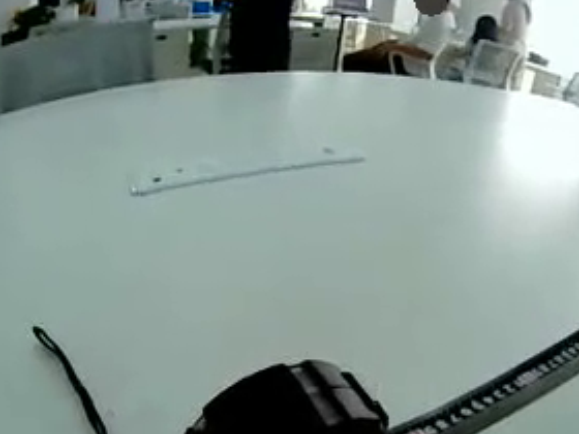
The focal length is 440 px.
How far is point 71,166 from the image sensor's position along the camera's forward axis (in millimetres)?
554

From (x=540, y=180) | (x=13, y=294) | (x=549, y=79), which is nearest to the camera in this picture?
(x=13, y=294)

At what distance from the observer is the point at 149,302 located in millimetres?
318

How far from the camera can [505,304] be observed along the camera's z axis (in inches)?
12.67

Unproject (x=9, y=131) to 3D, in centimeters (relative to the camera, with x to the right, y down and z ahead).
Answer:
(-56.4, -20.3, 74.8)

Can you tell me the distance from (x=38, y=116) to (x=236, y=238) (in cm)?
68.7

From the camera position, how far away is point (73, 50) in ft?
3.027

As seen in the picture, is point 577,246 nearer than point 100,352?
No

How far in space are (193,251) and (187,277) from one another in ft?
0.121

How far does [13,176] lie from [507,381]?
641mm

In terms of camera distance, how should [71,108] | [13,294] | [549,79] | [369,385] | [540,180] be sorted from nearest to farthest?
[369,385] < [13,294] < [540,180] < [71,108] < [549,79]

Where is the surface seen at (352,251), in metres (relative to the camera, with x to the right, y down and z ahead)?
(0.055, 0.030, 0.380)

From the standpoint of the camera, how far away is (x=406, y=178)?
51.8cm

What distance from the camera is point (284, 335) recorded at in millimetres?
291

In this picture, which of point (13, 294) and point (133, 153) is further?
point (133, 153)

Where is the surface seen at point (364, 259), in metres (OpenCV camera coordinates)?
(0.064, 0.036, 0.369)

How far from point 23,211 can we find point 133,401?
1.071ft

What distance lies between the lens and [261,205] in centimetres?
44.8

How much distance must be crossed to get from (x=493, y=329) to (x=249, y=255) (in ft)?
0.683

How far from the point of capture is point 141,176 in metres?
0.511

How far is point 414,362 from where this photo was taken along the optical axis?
0.882 feet

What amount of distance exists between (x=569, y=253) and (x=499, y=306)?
0.508 feet

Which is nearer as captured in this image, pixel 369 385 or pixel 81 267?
pixel 369 385
